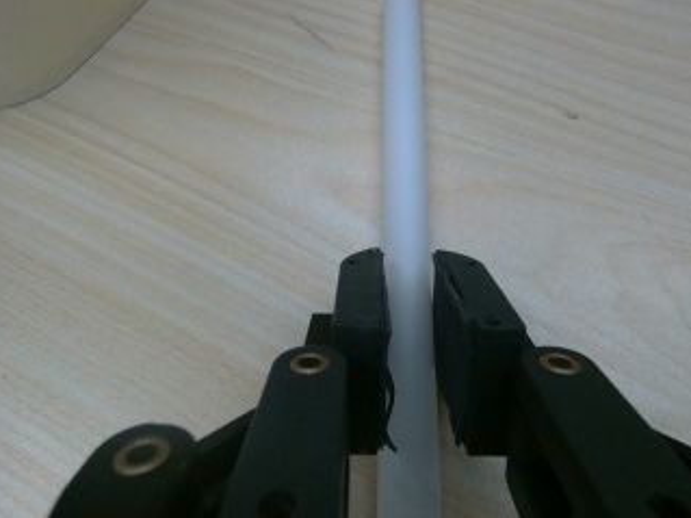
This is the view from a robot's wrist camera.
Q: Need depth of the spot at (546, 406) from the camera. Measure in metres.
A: 0.060 meters
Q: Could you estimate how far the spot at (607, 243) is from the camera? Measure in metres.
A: 0.120 meters
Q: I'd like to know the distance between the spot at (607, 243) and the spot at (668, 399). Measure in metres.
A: 0.040 meters
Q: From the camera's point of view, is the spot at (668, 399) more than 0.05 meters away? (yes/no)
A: yes
